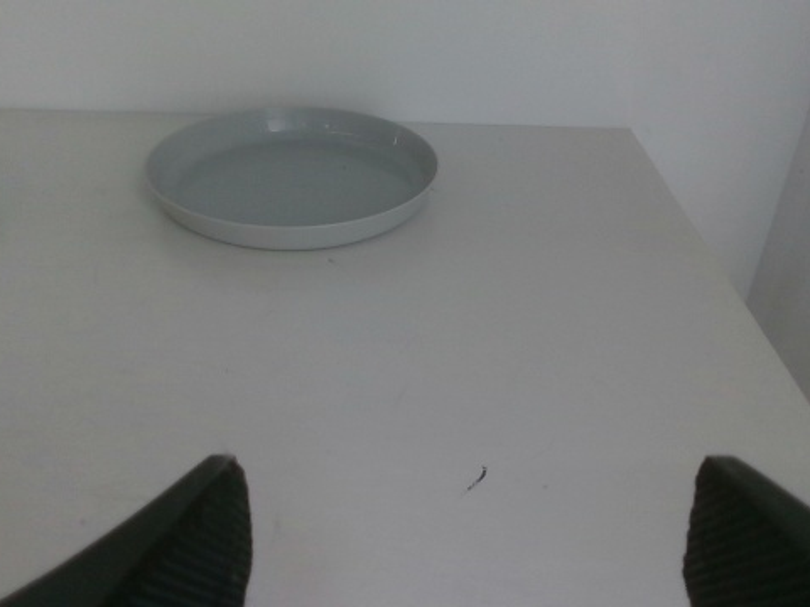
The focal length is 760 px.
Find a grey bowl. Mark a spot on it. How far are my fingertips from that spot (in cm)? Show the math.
Where the fingertips would meet: at (476, 505), depth ≈ 11.9 cm
Grey bowl: at (294, 174), depth ≈ 52.9 cm
Forward = object depth - fingertip depth = 52.9 - 11.9 = 41.0 cm
Right of the fingertips ≈ -10.3 cm
Down from the fingertips ≈ -12.0 cm
Straight-line distance = √(forward² + right² + down²) = √(41.0² + (-10.3)² + (-12.0)²) = 43.9 cm
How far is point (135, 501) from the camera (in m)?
0.292
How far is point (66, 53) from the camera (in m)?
0.586
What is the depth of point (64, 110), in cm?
60.4
